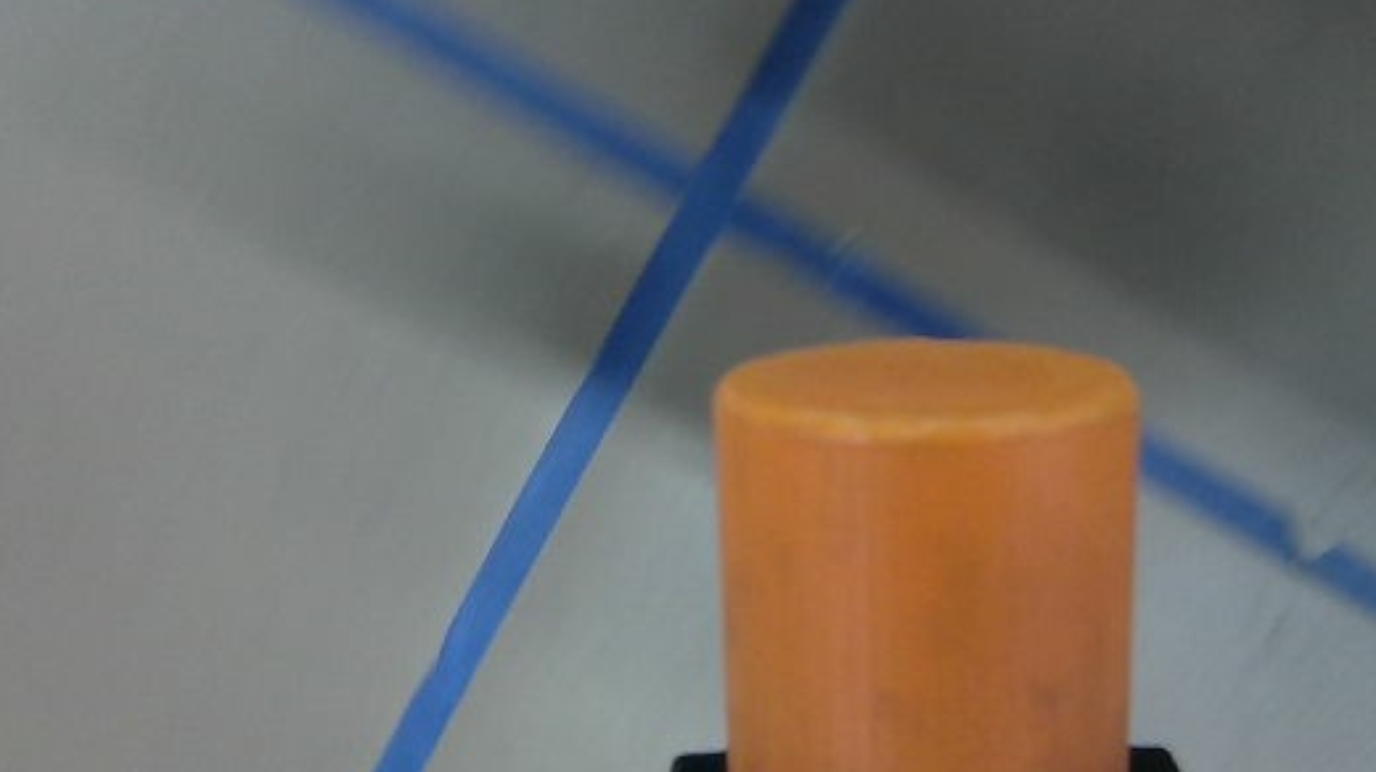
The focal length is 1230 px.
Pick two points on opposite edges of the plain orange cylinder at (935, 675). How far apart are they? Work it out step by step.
Actual size ≈ 4.4 cm
Opposite edges: (729, 675), (1128, 675)
Size in the image = 1128 - 729 = 399 px
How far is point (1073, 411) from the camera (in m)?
0.126
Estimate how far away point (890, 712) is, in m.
0.126
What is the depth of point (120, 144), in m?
0.258
